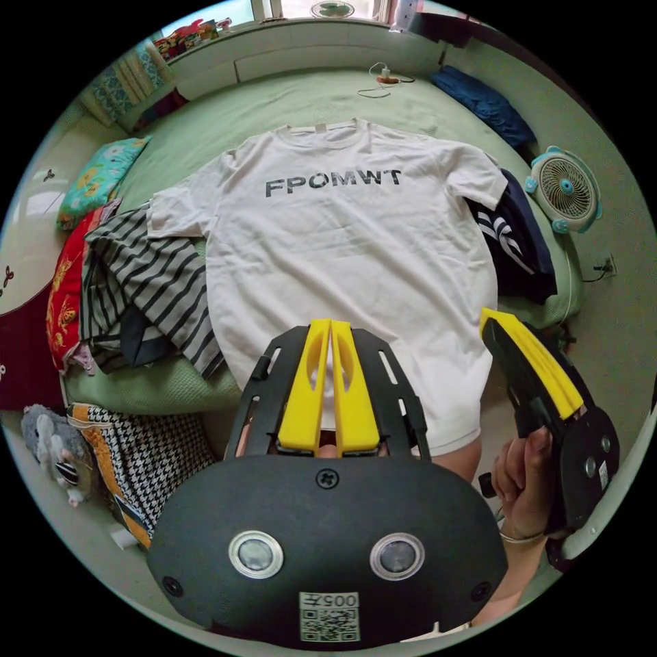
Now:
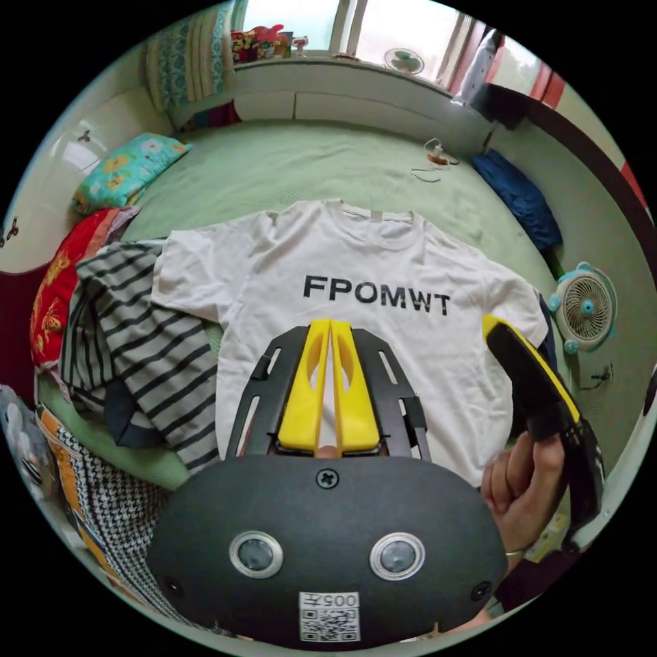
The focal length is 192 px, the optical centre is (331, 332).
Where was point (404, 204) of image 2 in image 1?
[349, 116]
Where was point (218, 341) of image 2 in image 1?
[204, 248]
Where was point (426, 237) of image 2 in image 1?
[372, 134]
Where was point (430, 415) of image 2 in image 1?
[397, 260]
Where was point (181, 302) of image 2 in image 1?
[171, 230]
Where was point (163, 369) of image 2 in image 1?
[163, 280]
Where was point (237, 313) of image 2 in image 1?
[215, 223]
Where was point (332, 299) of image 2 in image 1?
[290, 192]
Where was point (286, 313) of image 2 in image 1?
[254, 212]
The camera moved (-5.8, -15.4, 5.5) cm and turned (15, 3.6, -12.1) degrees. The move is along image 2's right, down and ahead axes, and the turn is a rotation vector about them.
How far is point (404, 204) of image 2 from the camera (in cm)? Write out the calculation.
In image 1: (349, 116)
Lens distortion: too large to triangulate
Depth by eye ≈ 47.4 cm
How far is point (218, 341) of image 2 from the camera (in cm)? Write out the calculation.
In image 1: (204, 248)
Lens distortion: too large to triangulate
Depth by eye ≈ 29.6 cm
